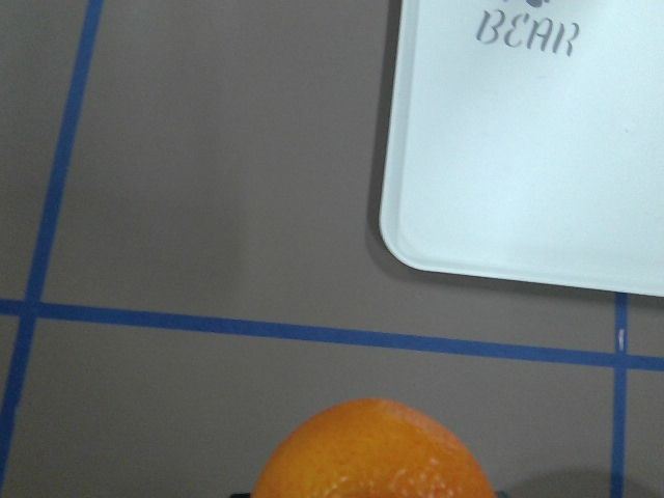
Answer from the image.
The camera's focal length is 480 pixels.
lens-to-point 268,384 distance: 312 mm
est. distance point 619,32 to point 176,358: 416 mm
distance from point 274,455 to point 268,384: 144 mm
